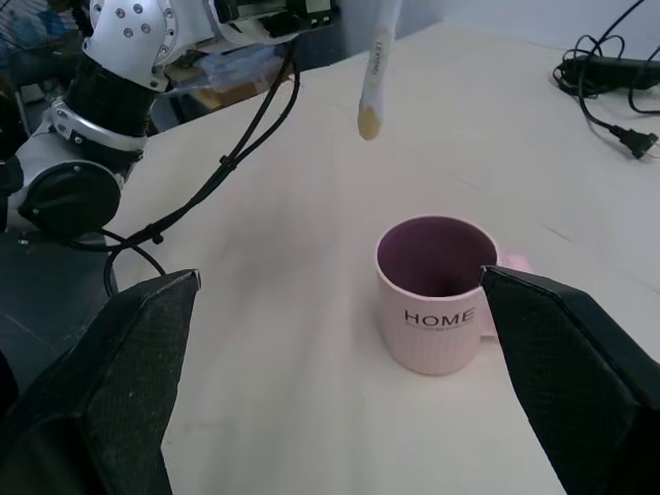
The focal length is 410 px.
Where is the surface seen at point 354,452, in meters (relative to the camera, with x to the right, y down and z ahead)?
(0.021, 0.143, 0.282)

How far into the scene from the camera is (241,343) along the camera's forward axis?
368mm

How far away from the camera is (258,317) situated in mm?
387

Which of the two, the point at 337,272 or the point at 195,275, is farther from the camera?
the point at 337,272

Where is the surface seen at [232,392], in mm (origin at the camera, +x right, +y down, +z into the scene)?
(-75, 120, 334)

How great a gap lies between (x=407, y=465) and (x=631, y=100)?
56.2 cm

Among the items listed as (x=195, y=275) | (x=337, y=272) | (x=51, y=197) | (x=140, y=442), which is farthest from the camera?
(x=337, y=272)

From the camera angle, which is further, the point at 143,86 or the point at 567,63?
the point at 567,63

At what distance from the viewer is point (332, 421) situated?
0.301 meters

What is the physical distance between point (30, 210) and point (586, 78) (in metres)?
0.701

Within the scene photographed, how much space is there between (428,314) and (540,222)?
0.234 meters

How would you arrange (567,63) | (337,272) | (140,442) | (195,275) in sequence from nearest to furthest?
(140,442), (195,275), (337,272), (567,63)

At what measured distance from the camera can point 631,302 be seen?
0.326 meters

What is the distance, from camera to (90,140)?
0.290 metres

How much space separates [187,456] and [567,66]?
702 millimetres

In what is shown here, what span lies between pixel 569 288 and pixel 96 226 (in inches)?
12.14

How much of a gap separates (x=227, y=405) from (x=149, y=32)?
280 millimetres

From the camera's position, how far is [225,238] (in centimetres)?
47.8

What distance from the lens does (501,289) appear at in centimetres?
9.4

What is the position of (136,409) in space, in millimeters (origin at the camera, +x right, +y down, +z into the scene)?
(-31, 27, 68)

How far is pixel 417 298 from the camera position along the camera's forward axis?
24.7 centimetres

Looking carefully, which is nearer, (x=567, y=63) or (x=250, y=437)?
(x=250, y=437)

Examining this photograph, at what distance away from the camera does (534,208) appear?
0.431m
